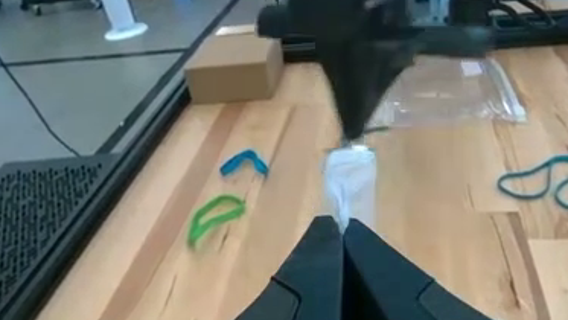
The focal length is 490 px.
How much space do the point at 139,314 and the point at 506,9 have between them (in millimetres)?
581

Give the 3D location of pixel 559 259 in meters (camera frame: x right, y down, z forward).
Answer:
(0.192, 0.070, 0.338)

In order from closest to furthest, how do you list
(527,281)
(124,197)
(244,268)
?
(527,281) < (244,268) < (124,197)

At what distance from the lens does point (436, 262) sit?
0.36m

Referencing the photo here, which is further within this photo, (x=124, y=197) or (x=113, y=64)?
(x=113, y=64)

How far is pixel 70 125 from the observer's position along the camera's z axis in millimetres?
2404

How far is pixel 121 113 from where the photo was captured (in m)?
2.43

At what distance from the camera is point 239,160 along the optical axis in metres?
0.51

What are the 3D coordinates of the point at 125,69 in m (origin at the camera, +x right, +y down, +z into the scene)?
(-0.930, -0.532, 2.913)

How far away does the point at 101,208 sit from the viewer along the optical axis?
1.529 feet

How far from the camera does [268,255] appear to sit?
0.39 meters

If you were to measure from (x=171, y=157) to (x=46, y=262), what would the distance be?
0.17 meters

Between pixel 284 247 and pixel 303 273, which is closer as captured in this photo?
pixel 303 273

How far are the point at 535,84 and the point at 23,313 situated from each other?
0.54m

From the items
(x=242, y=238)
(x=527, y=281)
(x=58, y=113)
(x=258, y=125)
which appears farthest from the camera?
(x=58, y=113)

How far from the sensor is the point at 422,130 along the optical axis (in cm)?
50.2

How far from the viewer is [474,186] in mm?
417

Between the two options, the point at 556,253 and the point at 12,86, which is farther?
the point at 12,86

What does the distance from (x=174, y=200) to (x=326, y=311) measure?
0.42 meters

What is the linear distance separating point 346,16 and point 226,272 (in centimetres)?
20.9

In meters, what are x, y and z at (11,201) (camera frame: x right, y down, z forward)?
(-0.436, 0.067, 0.795)

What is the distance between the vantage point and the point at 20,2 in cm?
429.0

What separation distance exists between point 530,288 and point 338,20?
0.22 m
